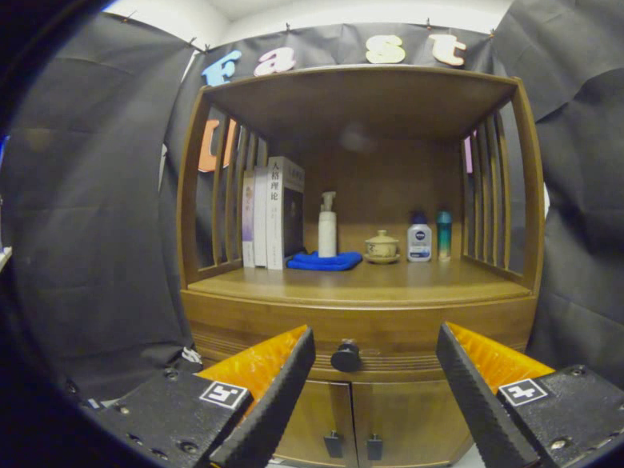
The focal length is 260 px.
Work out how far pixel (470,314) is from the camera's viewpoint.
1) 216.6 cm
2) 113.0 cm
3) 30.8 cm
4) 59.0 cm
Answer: 3) 30.8 cm
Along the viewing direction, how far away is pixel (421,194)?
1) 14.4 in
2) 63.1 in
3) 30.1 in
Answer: 3) 30.1 in
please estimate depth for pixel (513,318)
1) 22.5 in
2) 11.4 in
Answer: 2) 11.4 in
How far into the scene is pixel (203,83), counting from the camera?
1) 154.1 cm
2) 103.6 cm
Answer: 2) 103.6 cm
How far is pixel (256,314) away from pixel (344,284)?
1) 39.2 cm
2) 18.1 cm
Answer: 2) 18.1 cm
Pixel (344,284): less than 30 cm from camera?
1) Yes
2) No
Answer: 2) No
